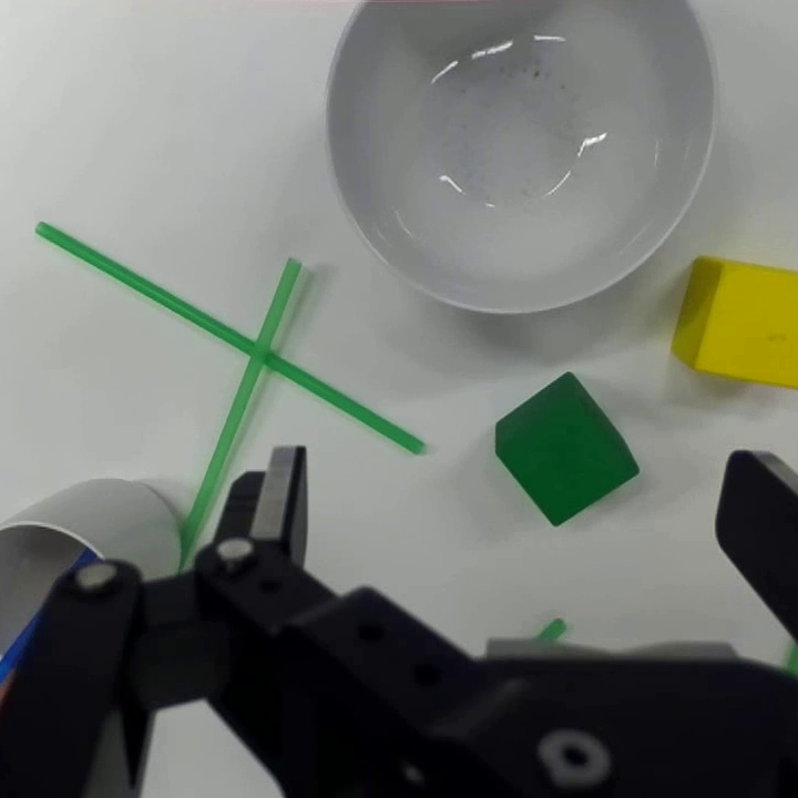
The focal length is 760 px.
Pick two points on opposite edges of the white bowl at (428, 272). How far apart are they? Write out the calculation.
Real size ≈ 15.2 cm
Opposite edges: (330, 157), (709, 157)
Apparent size = 709 - 330 = 379 px
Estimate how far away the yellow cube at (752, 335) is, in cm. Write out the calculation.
Real size ≈ 5.0 cm
Opposite edges: (743, 380), (767, 267)
Apparent size = √((767 - 743)² + (380 - 267)²) = 116 px
Depth = focal length × real size / apparent size = 760 × 5.0 / 116 = 32.8 cm
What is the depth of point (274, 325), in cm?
41.8
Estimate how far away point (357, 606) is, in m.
0.10
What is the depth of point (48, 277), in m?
0.44
